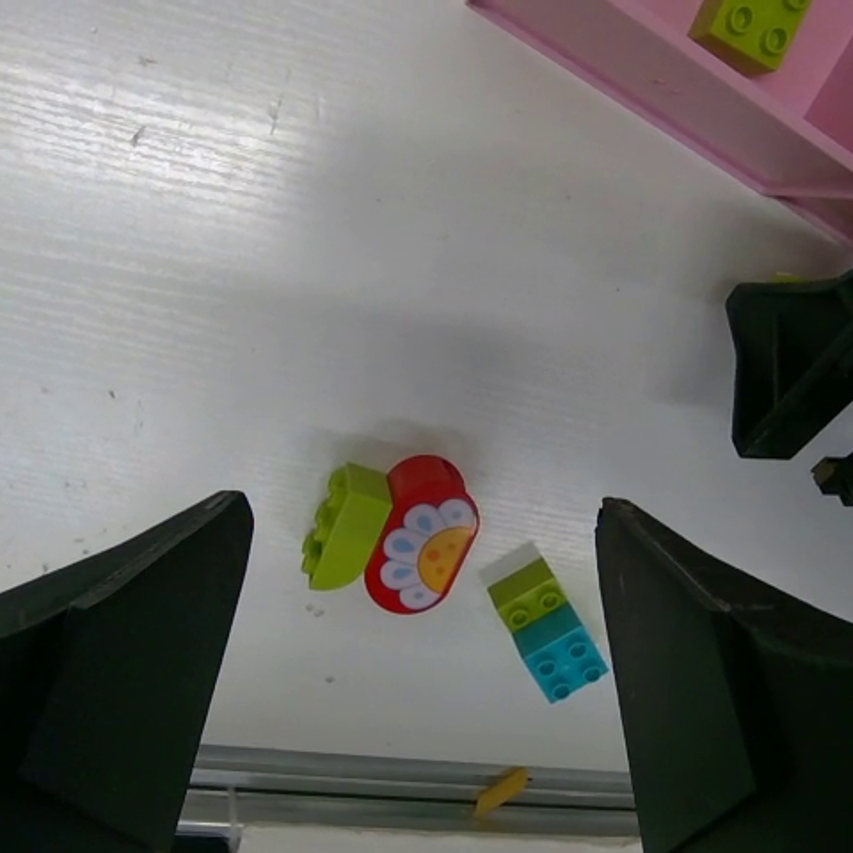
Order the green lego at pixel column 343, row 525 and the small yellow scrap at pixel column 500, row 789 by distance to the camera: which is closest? The green lego
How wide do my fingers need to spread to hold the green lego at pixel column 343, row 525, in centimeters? 2.7 cm
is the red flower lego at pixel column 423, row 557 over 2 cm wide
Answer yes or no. Yes
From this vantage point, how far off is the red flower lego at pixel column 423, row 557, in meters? 0.293 m
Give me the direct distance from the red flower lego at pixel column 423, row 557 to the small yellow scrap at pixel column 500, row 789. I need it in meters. 0.181 m
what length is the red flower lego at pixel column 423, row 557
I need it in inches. 2.6 in
